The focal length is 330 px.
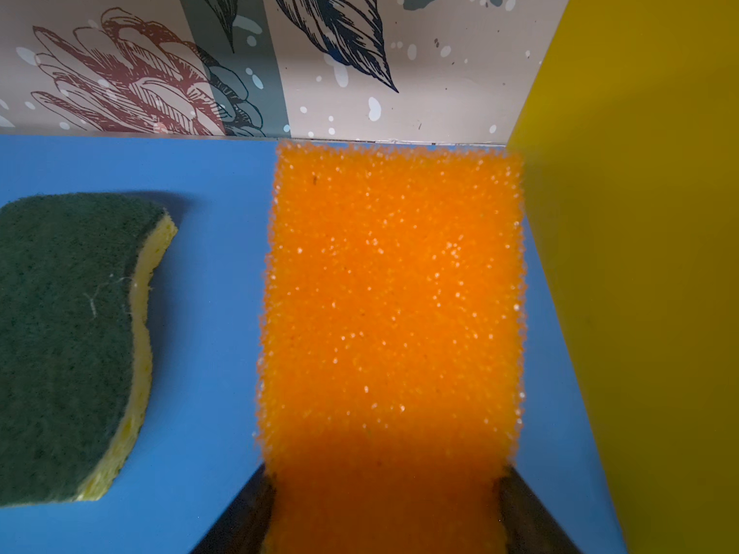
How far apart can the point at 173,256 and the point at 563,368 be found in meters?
0.19

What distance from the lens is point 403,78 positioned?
390 millimetres

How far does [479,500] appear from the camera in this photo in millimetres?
72

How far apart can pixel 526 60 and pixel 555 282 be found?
0.34 m

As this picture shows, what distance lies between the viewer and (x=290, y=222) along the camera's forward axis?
0.251 feet

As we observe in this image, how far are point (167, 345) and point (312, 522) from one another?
106 millimetres

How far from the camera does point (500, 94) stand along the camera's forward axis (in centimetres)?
40.0

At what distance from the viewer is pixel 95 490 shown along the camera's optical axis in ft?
0.37

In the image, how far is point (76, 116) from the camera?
43.7cm

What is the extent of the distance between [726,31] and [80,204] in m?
0.23

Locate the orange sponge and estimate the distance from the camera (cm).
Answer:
[393, 301], 7.3 cm

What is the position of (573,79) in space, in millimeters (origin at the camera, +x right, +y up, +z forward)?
(89, 80, 135)

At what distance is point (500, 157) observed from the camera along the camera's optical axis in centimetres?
7.9

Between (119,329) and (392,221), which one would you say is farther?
(119,329)

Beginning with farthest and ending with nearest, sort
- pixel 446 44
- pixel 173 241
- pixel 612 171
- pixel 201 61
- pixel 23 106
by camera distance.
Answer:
pixel 23 106, pixel 201 61, pixel 446 44, pixel 173 241, pixel 612 171

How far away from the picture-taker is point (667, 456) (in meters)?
0.09

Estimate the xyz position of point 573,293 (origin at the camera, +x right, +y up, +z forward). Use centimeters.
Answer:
(9.0, -0.7, 13.9)

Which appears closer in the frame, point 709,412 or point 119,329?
point 709,412
